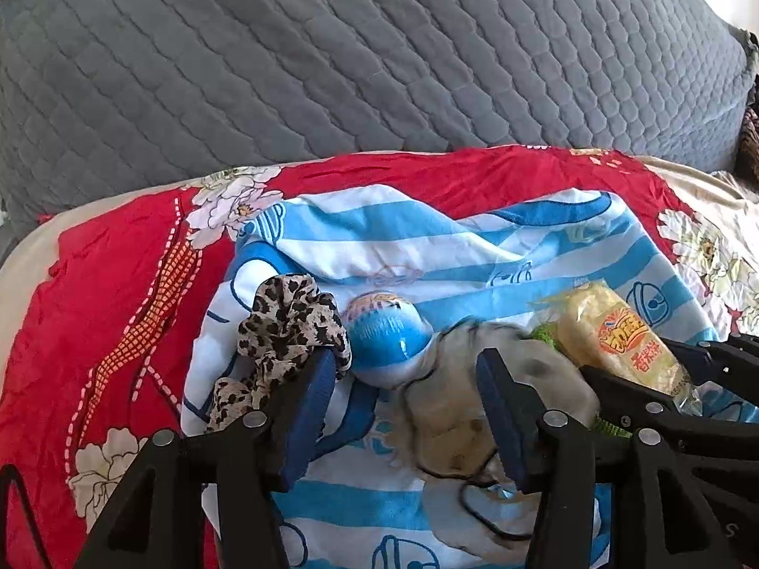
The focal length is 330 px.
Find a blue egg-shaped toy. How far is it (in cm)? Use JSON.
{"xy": [388, 336], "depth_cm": 14.3}
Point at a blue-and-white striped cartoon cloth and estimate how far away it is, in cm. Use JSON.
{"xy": [359, 533], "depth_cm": 11.3}
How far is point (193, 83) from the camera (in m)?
0.288
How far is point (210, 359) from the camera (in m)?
0.118
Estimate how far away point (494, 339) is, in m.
0.132
